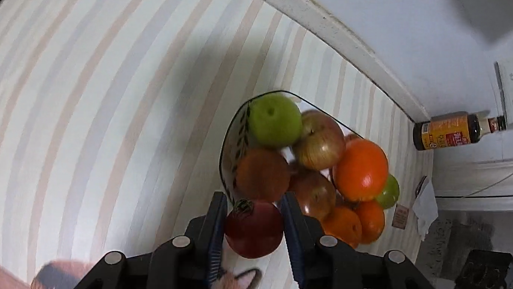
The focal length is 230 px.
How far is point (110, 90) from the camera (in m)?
0.20
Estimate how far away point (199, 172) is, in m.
0.23
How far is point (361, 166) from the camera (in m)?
0.25
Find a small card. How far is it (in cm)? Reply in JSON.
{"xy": [400, 217], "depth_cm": 39.2}
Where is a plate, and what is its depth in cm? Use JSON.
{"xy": [227, 141], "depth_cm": 21.6}
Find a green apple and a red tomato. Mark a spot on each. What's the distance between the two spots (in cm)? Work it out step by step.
Green apple: at (274, 119), depth ≈ 20.7 cm
Red tomato: at (253, 230), depth ≈ 10.6 cm
Offset across the image ≈ 6.5 cm
Depth offset = 20.7 - 10.6 = 10.1 cm
Distance = sqrt(offset across the image^2 + depth offset^2) = sqrt(6.5^2 + 10.1^2) = 12.0 cm
